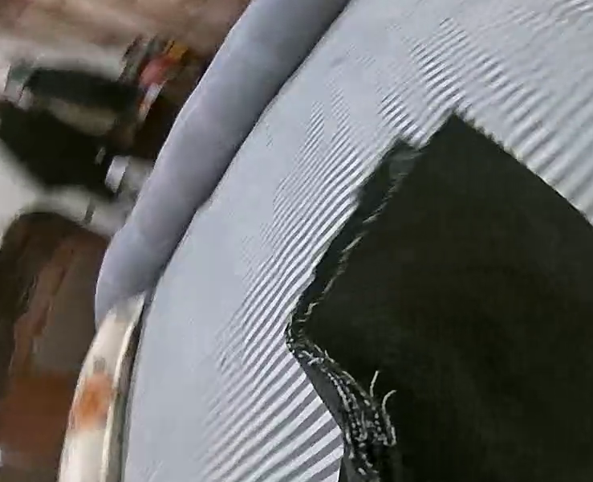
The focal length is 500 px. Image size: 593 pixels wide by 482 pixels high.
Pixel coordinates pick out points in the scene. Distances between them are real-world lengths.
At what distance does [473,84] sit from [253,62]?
76.4 centimetres

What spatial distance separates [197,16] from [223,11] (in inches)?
7.66

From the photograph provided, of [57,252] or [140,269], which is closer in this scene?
[140,269]

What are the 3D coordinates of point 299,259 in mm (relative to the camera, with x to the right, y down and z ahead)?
(4, 20, 541)

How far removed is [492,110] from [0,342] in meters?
1.743

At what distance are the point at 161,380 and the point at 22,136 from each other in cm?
210.1

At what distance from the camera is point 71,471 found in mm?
905

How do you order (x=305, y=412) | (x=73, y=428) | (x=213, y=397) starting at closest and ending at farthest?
(x=305, y=412)
(x=213, y=397)
(x=73, y=428)

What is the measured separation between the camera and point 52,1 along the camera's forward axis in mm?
3194

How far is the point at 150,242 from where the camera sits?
4.321 ft

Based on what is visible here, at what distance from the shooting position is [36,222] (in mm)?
2110

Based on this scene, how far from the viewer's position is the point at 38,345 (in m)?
1.595

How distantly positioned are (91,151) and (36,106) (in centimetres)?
42.9

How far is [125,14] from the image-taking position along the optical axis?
11.017ft

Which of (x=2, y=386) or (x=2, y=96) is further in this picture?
(x=2, y=96)

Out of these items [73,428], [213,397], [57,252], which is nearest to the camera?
[213,397]

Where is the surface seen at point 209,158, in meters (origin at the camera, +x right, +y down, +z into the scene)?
(-0.214, -0.203, 1.183)

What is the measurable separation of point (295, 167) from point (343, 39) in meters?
0.309

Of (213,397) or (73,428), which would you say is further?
(73,428)

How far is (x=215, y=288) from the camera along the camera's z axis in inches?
31.23

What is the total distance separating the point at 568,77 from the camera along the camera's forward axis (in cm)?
30.0

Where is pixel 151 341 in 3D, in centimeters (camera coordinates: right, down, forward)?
(-34.1, 21.8, 109.9)

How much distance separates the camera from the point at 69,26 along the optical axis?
333.6 cm
